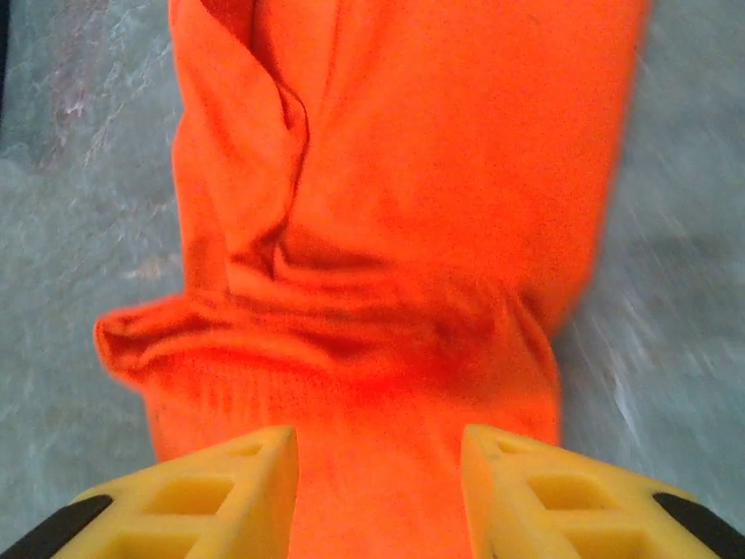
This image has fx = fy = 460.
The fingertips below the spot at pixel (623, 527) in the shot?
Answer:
No.
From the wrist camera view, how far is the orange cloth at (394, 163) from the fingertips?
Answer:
The gap from the gripper tips to the orange cloth is around 8.8 cm.
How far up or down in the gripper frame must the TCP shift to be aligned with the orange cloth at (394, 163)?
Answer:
In the tool frame, the vertical correction needed to align with the orange cloth at (394, 163) is 4.1 cm up.
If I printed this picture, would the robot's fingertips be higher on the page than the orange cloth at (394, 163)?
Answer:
No.
